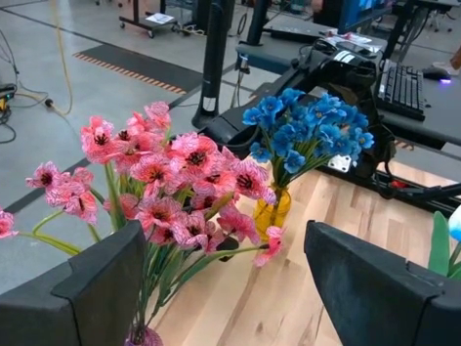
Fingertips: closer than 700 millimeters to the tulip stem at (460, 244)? Yes
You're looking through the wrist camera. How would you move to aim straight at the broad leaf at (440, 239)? Relative to where the gripper currently aims, the broad leaf at (440, 239) lies 222 millimeters to the right and 102 millimeters down.
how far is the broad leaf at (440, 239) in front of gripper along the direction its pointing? The forward distance from the fingertips along the gripper's axis to the broad leaf at (440, 239) is 167 millimeters.
